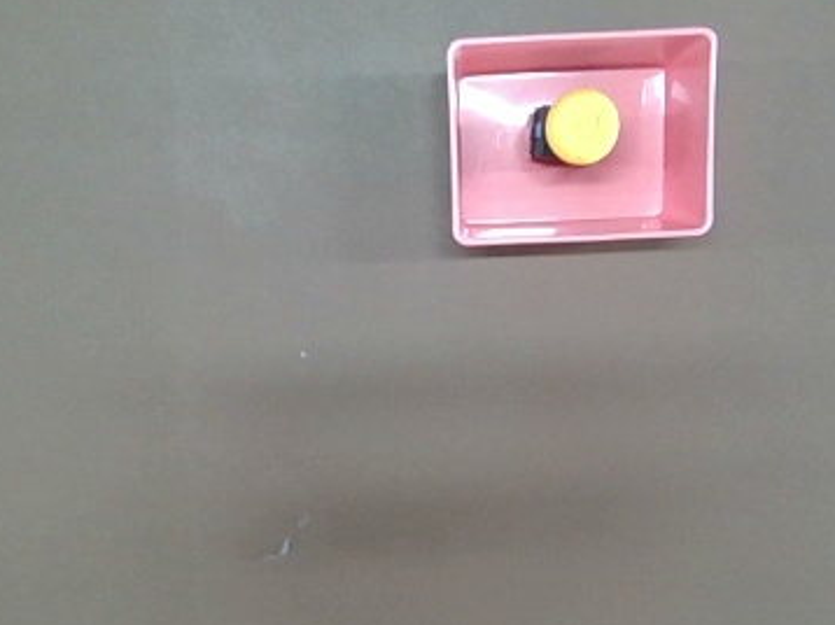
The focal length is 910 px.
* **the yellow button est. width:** 4.0 cm
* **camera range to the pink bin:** 56.5 cm
